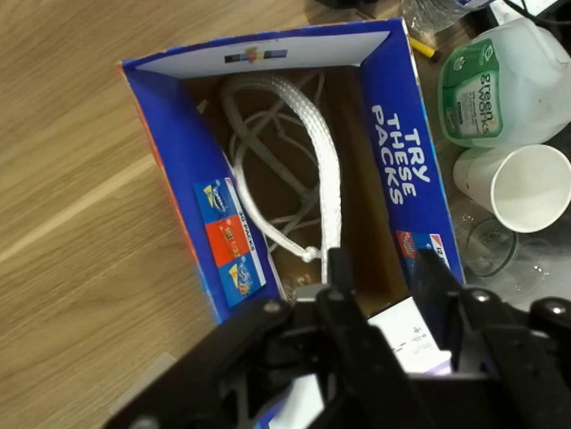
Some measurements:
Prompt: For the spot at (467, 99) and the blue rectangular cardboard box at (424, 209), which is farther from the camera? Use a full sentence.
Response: Of the spot at (467, 99) and the blue rectangular cardboard box at (424, 209), the camera is farther from the spot at (467, 99).

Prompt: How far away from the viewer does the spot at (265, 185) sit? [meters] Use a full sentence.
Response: Relative to the camera, the spot at (265, 185) sits at a depth of 0.486 meters.

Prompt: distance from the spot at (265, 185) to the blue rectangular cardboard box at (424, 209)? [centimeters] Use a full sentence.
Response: The spot at (265, 185) and the blue rectangular cardboard box at (424, 209) are 22.2 centimeters apart.

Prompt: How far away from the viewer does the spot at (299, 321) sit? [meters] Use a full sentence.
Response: Along the camera's viewing axis, the spot at (299, 321) is 0.123 meters out.

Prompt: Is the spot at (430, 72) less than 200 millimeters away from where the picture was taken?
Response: No.

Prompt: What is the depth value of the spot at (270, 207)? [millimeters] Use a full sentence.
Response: Looking through the camera, the spot at (270, 207) is about 491 millimeters away.

